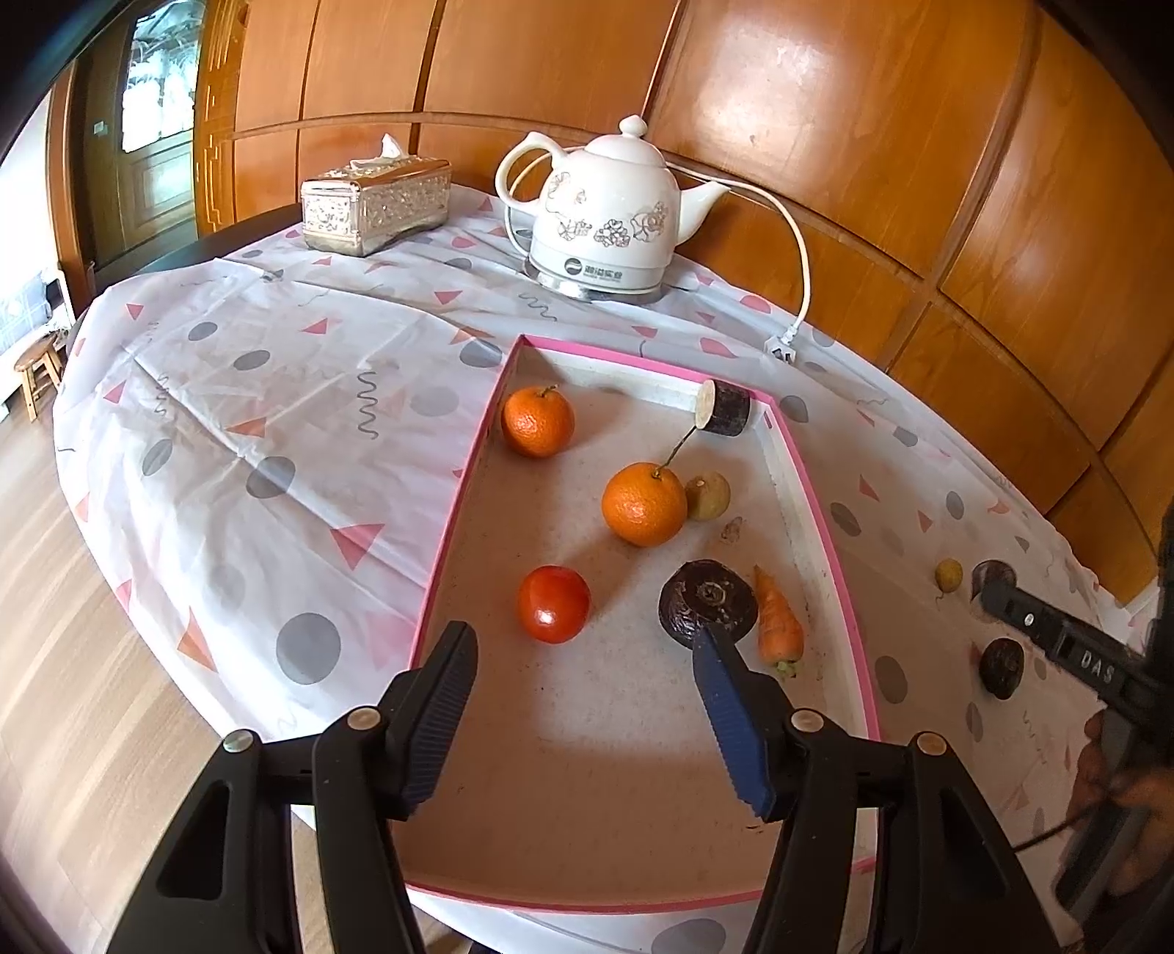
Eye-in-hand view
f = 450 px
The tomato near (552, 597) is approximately 28 mm in width.
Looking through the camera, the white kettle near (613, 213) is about 343 mm away.
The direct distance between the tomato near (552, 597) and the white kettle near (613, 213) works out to 351 mm.
